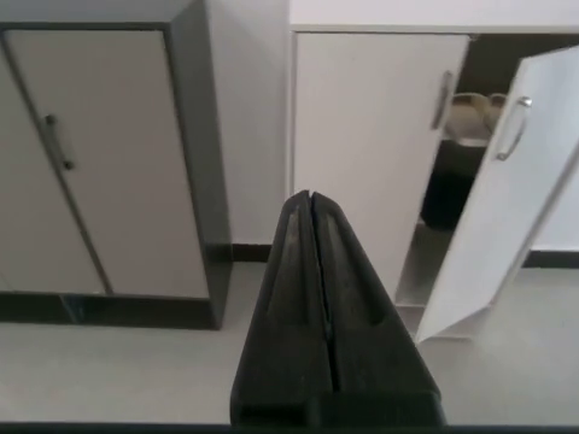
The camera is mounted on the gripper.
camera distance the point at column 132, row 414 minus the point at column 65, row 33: 33.3 centimetres
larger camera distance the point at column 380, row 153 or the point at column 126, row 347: The point at column 126, row 347
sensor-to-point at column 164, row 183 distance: 78.6 centimetres
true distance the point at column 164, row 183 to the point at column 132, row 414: 58.5 centimetres
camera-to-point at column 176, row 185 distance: 78.7 centimetres
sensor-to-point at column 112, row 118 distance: 70.0 centimetres
